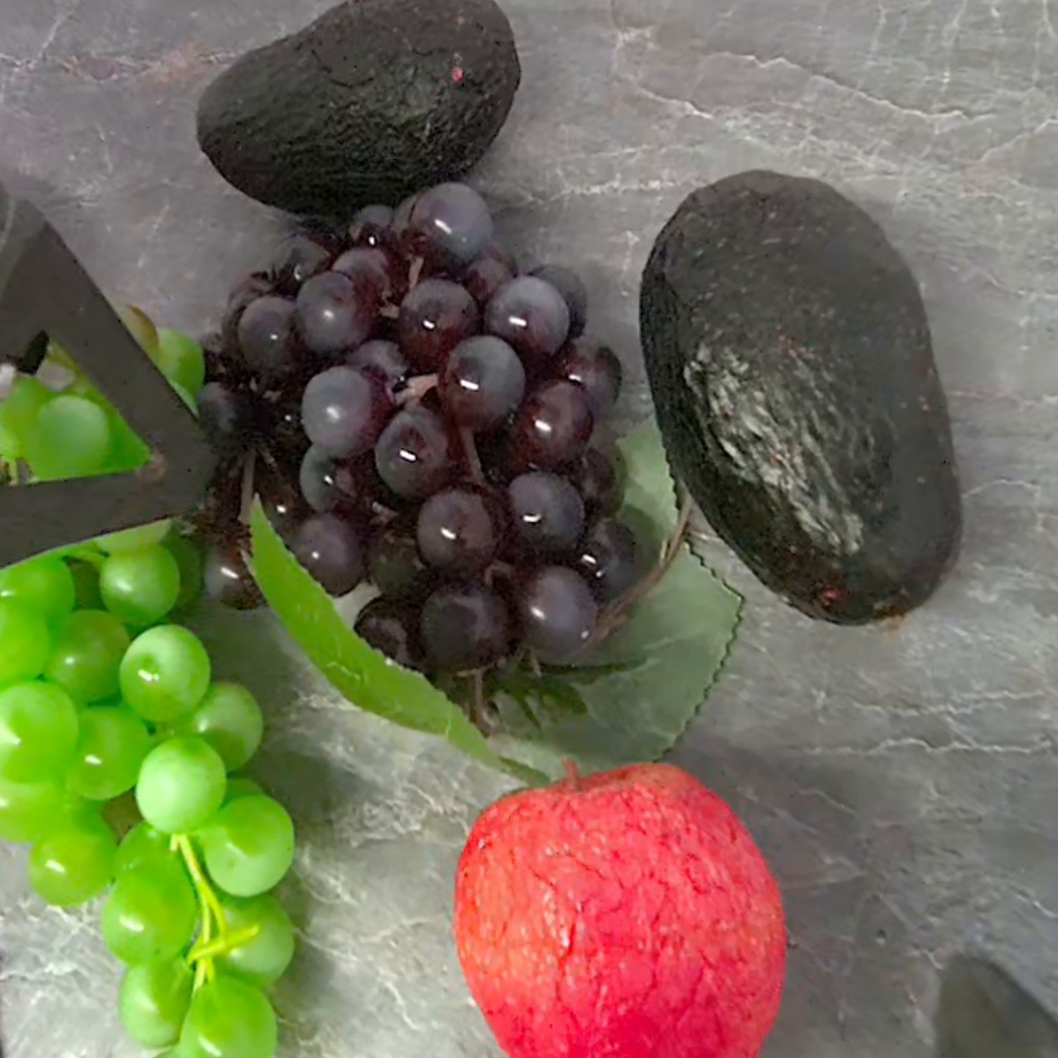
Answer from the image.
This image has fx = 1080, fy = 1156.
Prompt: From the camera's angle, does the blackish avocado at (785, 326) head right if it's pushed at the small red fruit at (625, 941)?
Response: No.

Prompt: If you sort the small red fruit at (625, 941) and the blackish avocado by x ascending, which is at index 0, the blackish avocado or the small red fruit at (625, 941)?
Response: The small red fruit.

